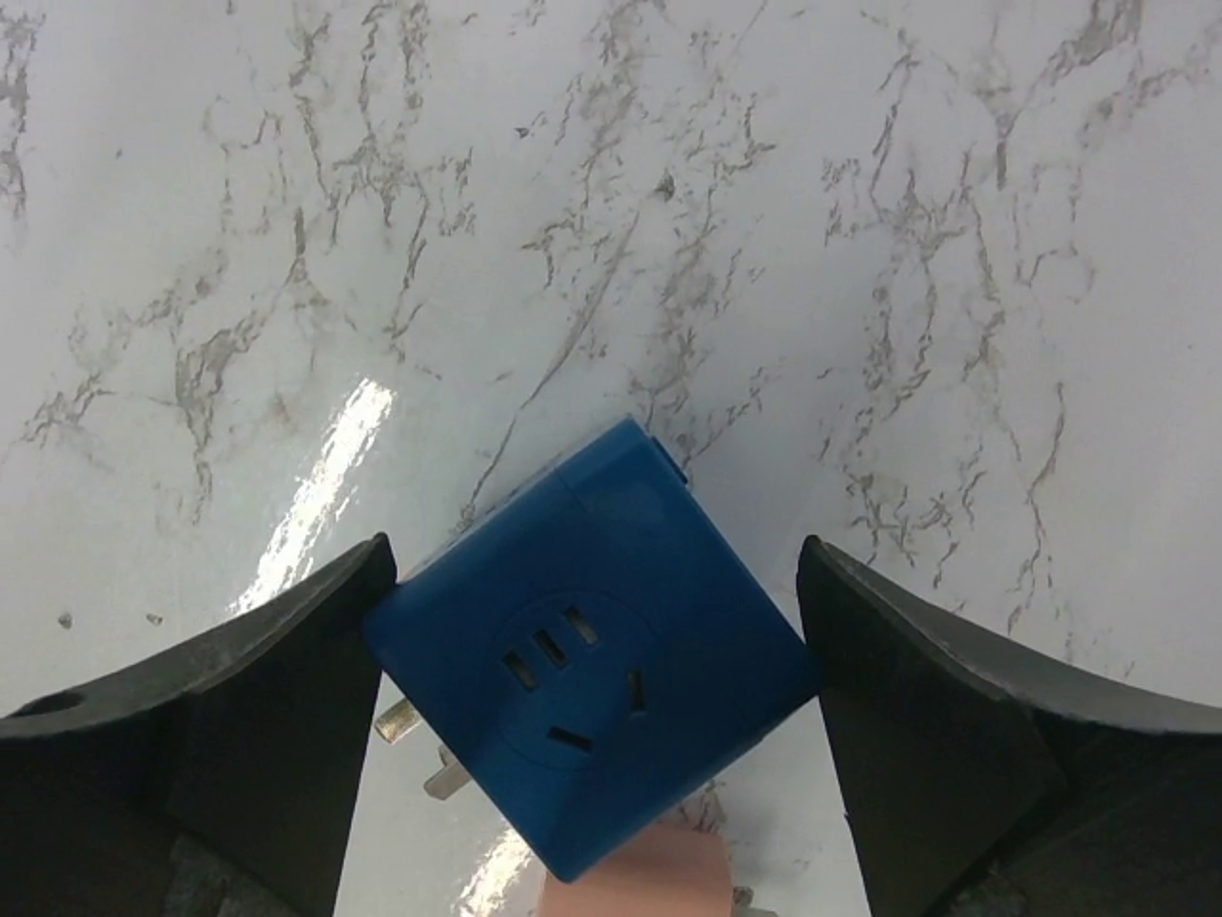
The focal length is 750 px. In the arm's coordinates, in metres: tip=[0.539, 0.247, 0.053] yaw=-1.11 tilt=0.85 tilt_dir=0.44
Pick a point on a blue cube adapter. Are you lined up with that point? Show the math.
Blue cube adapter: at (594, 652)
Going straight down, the gripper lands at: (598, 564)
Offset right in the picture ~ -0.001 m
Offset up in the picture ~ -0.012 m
Picture right, in the arm's axes = (cos(yaw), sin(yaw)) = (cos(-1.11), sin(-1.11)) = (0.445, -0.896)
Picture up, in the arm's axes = (-sin(yaw), cos(yaw)) = (0.896, 0.445)
Move = offset right * picture right + offset up * picture up = -0.001 * (0.445, -0.896) + (-0.012) * (0.896, 0.445) = (-0.011, -0.004) m
New position = tip + move = (0.539, 0.247) + (-0.011, -0.004) = (0.528, 0.243) m
Length of the move = sqrt((-0.011)**2 + (-0.004)**2) = 0.012 m
Lined up (within 0.02 m)? 0.012 < 0.02, so yes
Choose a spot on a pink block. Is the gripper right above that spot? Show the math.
Pink block: at (640, 885)
Going straight down, the gripper lands at: (598, 564)
Offset right in the picture ~ 0.010 m
Offset up in the picture ~ -0.080 m
Picture right, in the arm's axes = (cos(yaw), sin(yaw)) = (cos(-1.11), sin(-1.11)) = (0.445, -0.896)
Picture up, in the arm's axes = (-sin(yaw), cos(yaw)) = (0.896, 0.445)
Move = offset right * picture right + offset up * picture up = 0.010 * (0.445, -0.896) + (-0.080) * (0.896, 0.445) = (-0.067, -0.045) m
New position = tip + move = (0.539, 0.247) + (-0.067, -0.045) = (0.472, 0.202) m
Length of the move = sqrt((-0.067)**2 + (-0.045)**2) = 0.081 m
Lined up (within 0.02 m)? 0.081 >= 0.02, so no
